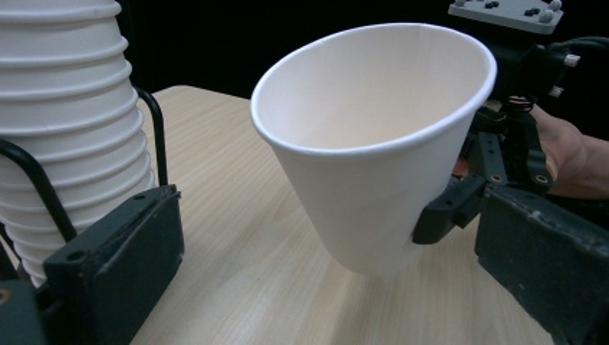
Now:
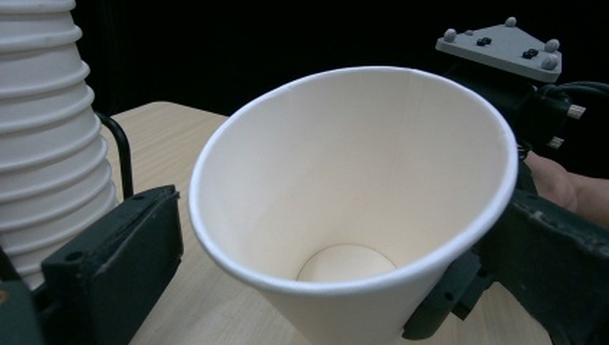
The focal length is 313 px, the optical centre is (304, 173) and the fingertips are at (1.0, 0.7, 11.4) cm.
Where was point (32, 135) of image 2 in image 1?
[82, 101]
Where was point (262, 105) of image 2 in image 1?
[300, 57]
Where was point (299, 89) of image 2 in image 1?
[331, 44]
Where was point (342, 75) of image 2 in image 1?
[367, 31]
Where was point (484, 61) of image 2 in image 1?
[490, 20]
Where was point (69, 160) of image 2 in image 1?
[113, 126]
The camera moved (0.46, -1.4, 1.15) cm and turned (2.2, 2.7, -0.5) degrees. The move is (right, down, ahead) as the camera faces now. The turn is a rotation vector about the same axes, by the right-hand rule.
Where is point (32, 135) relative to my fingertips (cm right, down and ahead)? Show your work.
Same point in image 1: (82, 101)
Lens distortion: small
With the camera's turn undone = (82, 101) rotated by (-2.2, -2.7, 0.5) degrees = (62, 109)
Parallax in x = 62 − 32 = 30 px
Pixels from centre = 62 − 304 = -242 px
Depth = (focal length × move right − pixels from centre × move ahead) ÷ parallax = (313 × 0.46 − (-242) × 1.15) ÷ 30 = (143.98 − (-278.3)) ÷ 30 = 422.28 ÷ 30 = 14.1 cm
Right of the camera = (x − centre x) × depth ÷ focal length = (32 − 304) × 14.1 ÷ 313 = -12.3 cm
Down from the camera = (y − centre y) × depth ÷ focal length = (135 − 173) × 14.1 ÷ 313 = -1.7 cm
Offset = (right, down, depth) − fingertips = (-12.3, -1.7, 14.1) − (1.0, 0.7, 11.4) = (-13.3, -2.4, 2.7) cm
Between the fingers? no
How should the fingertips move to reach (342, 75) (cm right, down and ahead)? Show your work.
Same point in image 1: (367, 31)
Lens distortion: small
With the camera's turn undone = (367, 31) rotated by (-2.2, -2.7, 0.5) degrees = (352, 47)
Parallax in y = 47 − 75 = -28 px
Pixels from centre = 47 − 173 = -126 px
Depth = (focal length × move down − pixels from centre × move ahead) ÷ parallax = (313 × (-1.4) − (-126) × 1.15) ÷ (-28) = (-438.2 − (-144.9)) ÷ (-28) = -293.3 ÷ (-28) = 10.5 cm
Right of the camera = (x − centre x) × depth ÷ focal length = (342 − 304) × 10.5 ÷ 313 = 1.3 cm
Down from the camera = (y − centre y) × depth ÷ focal length = (75 − 173) × 10.5 ÷ 313 = -3.3 cm
Offset = (right, down, depth) − fingertips = (1.3, -3.3, 10.5) − (1.0, 0.7, 11.4) = (0.3, -4.0, -0.9) cm
Between the fingers? no
